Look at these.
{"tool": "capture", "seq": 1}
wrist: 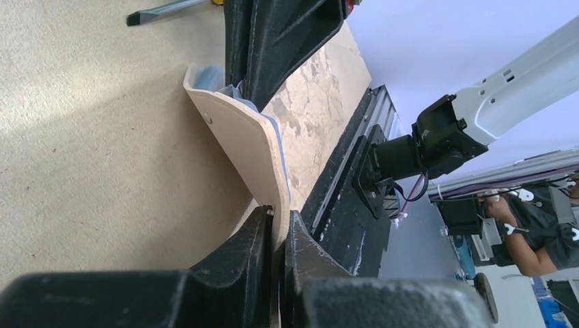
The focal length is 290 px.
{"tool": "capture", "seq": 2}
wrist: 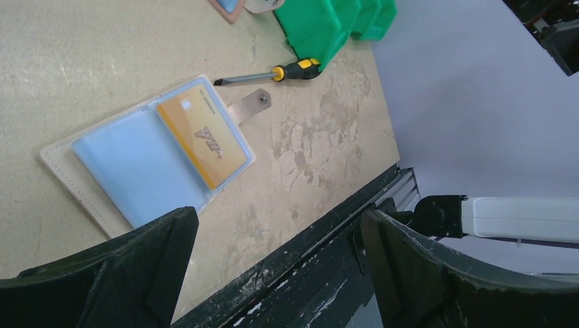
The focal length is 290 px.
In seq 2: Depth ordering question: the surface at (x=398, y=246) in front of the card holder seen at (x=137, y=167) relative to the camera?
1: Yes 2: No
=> 1
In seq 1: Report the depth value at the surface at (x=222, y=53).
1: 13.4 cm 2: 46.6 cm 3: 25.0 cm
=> 3
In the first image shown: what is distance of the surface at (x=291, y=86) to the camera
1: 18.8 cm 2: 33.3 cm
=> 2
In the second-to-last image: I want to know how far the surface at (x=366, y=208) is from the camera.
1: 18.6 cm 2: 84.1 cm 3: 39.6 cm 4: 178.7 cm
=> 3
